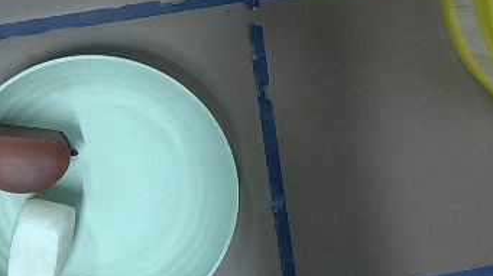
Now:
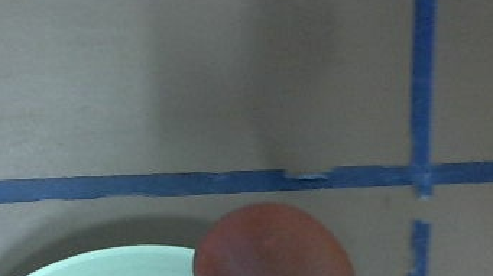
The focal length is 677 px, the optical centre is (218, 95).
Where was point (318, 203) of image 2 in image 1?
[184, 19]
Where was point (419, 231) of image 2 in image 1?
[256, 32]
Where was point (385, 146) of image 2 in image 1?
out of view
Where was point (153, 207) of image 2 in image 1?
[80, 34]
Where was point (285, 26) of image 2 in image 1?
out of view
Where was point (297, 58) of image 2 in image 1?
out of view
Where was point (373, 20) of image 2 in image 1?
out of view
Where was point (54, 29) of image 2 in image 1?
out of view
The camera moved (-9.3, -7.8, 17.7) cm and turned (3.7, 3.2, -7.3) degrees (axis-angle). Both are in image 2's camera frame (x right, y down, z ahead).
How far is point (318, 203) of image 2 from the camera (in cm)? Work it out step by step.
In image 1: (184, 19)
Lens distortion: small
Without the rotation = (184, 19) rotated by (-3.7, -3.2, 7.3) degrees = (153, 57)
Shift in x = 153 - 318 = -165 px
Pixels from centre = 153 - 218 = -65 px
Depth = (focal length × move right - pixels from centre × move ahead) / shift = (677 × (-9.3) - (-65) × 17.7) / (-165) = (-6296.1 - (-1150.5)) / (-165) = -5145.6 / (-165) = 31.2 cm
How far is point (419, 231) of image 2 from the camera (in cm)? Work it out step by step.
In image 1: (256, 32)
Lens distortion: small
Without the rotation = (256, 32) rotated by (-3.7, -3.2, 7.3) degrees = (223, 79)
Shift in x = 223 - 419 = -196 px
Pixels from centre = 223 - 218 = 5 px
Depth = (focal length × move right - pixels from centre × move ahead) / shift = (677 × (-9.3) - 5 × 17.7) / (-196) = (-6296.1 - 88.5) / (-196) = -6384.6 / (-196) = 32.6 cm
